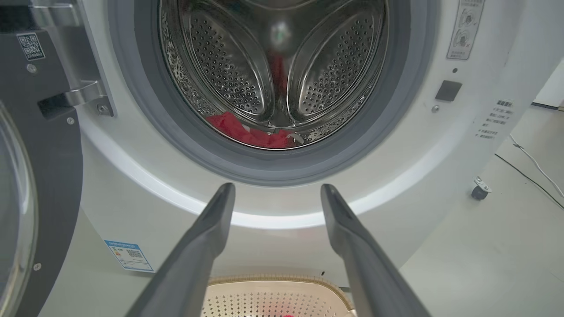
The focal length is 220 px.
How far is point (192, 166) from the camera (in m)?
0.31
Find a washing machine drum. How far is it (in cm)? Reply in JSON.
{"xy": [265, 90], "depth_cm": 61.3}
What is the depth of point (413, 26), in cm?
19.6
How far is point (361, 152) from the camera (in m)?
0.29
